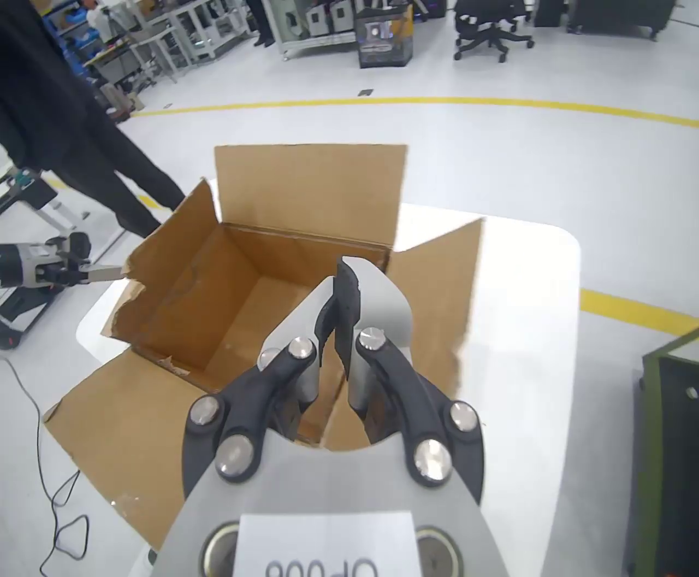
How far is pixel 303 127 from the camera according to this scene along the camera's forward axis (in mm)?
2128

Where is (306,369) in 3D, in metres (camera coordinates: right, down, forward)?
(-0.010, 0.028, 0.083)

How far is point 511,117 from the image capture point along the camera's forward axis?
161.3cm

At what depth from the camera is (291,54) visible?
318.0cm

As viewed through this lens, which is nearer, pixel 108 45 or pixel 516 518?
pixel 516 518

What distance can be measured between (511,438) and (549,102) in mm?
2249

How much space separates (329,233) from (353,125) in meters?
1.965

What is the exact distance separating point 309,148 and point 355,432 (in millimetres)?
327

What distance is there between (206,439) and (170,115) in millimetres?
4067

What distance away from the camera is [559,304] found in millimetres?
395

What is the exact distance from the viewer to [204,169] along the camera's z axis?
212.8 cm

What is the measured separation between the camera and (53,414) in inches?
10.45

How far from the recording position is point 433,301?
224 mm

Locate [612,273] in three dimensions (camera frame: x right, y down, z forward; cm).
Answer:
(111.1, -3.2, 97.3)

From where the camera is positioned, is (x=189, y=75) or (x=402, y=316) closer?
(x=402, y=316)

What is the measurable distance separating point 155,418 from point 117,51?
501.8cm

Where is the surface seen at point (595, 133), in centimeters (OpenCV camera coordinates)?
(151.5, -87.0, 138.2)

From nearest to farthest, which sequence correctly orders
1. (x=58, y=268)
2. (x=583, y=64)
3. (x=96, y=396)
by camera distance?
(x=96, y=396) < (x=58, y=268) < (x=583, y=64)

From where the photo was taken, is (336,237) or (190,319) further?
(190,319)

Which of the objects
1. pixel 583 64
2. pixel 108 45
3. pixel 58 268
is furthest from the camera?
pixel 108 45

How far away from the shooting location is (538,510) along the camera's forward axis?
27.9 cm

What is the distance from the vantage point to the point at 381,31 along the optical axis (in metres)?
2.217

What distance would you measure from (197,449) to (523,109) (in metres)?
2.340
